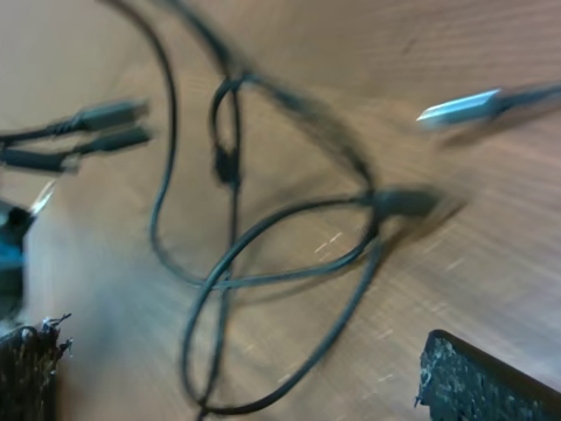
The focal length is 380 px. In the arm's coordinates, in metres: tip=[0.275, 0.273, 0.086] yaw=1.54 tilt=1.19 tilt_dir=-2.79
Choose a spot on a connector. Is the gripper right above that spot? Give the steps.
Connector: pixel (475, 107)
Going straight down, the gripper lands at: (404, 397)
Error right in the image ≈ 0.067 m
Error up in the image ≈ 0.118 m
Image right, in the arm's axes = (cos(yaw), sin(yaw)) = (cos(1.54), sin(1.54)) = (0.031, 1.000)
Image up, in the arm's axes = (-sin(yaw), cos(yaw)) = (-1.000, 0.031)
Move = error right × image right + error up × image up = 0.067 × (0.031, 1.000) + 0.118 × (-1.000, 0.031) = (-0.116, 0.071) m
Target = tip + move = (0.275, 0.273) + (-0.116, 0.071) = (0.159, 0.344) m
Length of the move = √((-0.116)² + 0.071²) = 0.136 m
Lined up (within 0.02 m)? 0.136 ≥ 0.02, so no
